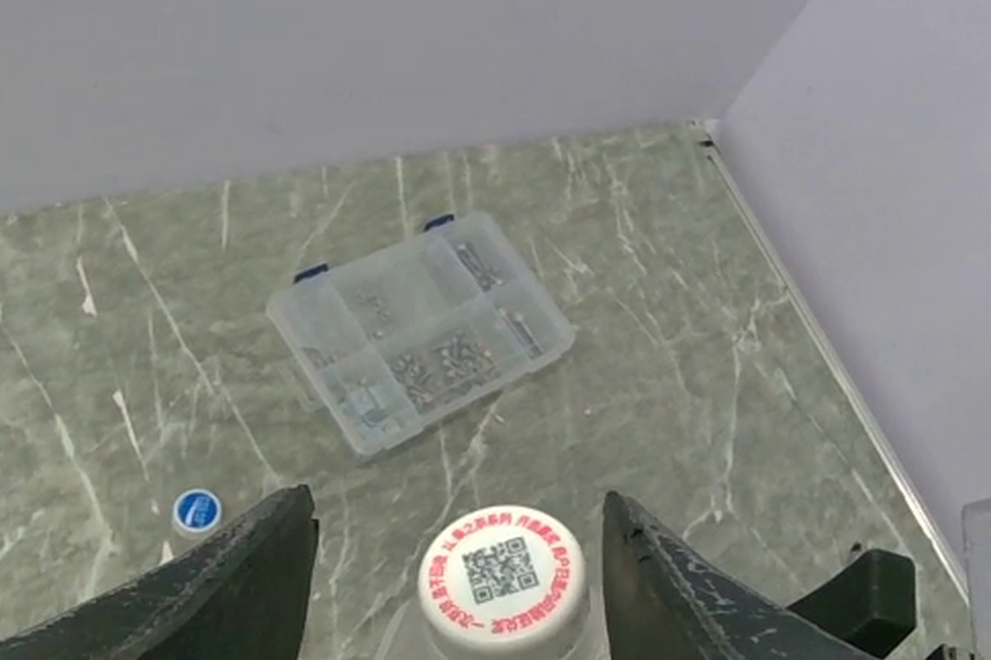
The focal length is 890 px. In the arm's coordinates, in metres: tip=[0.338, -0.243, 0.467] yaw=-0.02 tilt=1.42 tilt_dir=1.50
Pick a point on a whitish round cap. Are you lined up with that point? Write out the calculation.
Whitish round cap: pixel (505, 564)
Spot straight below the gripper: (445, 525)
Offset right in the picture: about 0.010 m
Offset up in the picture: about -0.008 m
Picture right, in the arm's axes = (cos(yaw), sin(yaw)) = (cos(-0.02), sin(-0.02)) = (1.000, -0.020)
Picture up, in the arm's axes = (-sin(yaw), cos(yaw)) = (0.020, 1.000)
Move = offset right * picture right + offset up * picture up = 0.010 * (1.000, -0.020) + (-0.008) * (0.020, 1.000) = (0.010, -0.008) m
New position = tip + move = (0.338, -0.243) + (0.010, -0.008) = (0.348, -0.251) m
Distance to move = sqrt(0.010^2 + (-0.008)^2) = 0.013 m
Lined up (within 0.02 m)? 0.013 < 0.02, so yes
